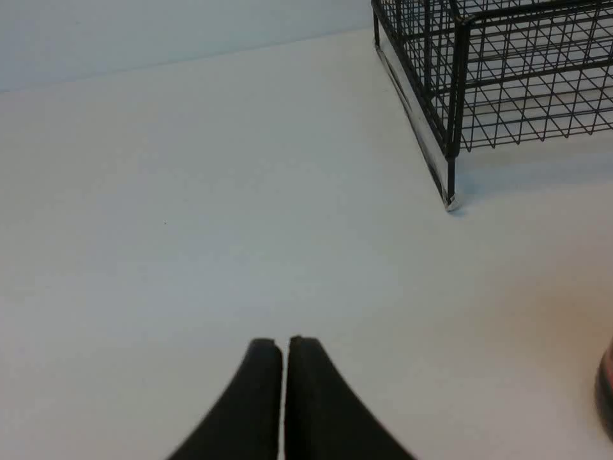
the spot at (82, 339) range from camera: 33.7 cm
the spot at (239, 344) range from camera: 32.0 cm
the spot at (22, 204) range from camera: 44.6 cm
